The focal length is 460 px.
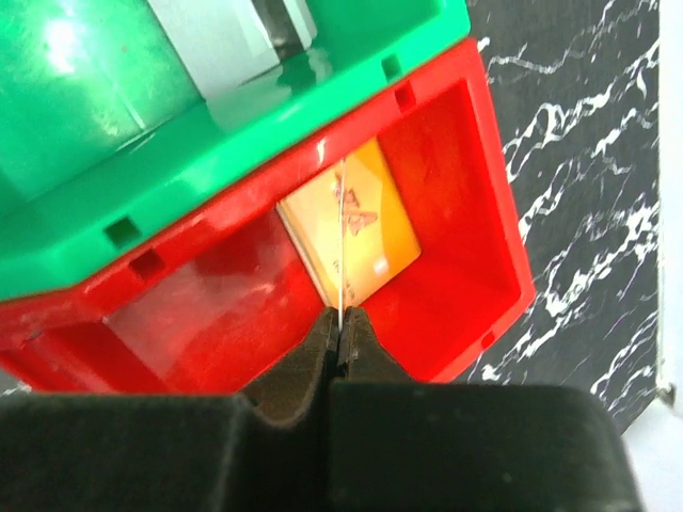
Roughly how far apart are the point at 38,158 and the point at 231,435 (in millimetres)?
168

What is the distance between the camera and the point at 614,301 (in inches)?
15.76

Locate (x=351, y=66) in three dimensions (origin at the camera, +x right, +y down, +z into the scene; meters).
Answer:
(0.003, -0.055, 0.134)

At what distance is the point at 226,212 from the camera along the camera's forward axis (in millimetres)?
123

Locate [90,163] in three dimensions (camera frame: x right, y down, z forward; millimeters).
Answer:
(-91, -33, 172)

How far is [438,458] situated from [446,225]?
193mm

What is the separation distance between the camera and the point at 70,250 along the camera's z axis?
10.9 centimetres

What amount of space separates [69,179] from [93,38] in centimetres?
4.9

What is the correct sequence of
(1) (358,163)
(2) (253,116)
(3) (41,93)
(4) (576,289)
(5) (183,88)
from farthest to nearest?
(4) (576,289) > (1) (358,163) > (5) (183,88) > (3) (41,93) > (2) (253,116)

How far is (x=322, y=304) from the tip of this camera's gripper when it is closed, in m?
0.091

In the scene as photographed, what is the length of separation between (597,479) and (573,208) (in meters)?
0.345

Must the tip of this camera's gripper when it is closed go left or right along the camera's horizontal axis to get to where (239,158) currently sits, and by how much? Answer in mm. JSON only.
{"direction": "left", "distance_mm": 27}

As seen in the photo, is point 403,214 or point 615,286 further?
point 615,286

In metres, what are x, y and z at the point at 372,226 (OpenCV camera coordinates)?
(0.016, -0.015, 0.234)

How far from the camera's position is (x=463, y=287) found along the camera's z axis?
0.222 m

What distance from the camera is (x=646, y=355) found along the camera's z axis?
46.9 centimetres

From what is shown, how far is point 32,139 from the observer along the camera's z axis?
0.532 feet

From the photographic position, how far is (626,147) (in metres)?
0.347

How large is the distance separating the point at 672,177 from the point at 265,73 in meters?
0.376

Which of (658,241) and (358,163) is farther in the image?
(658,241)

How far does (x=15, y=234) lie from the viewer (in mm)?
133

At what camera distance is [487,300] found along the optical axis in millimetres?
208

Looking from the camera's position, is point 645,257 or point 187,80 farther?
point 645,257

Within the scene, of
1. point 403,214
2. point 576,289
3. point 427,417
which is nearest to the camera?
point 427,417

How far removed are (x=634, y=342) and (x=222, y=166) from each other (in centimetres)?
47.1

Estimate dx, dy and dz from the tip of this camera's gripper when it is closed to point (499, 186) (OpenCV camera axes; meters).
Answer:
(0.061, -0.046, 0.026)

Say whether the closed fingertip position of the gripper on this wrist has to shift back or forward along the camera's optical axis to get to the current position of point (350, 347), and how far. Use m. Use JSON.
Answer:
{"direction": "back", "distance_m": 0.047}
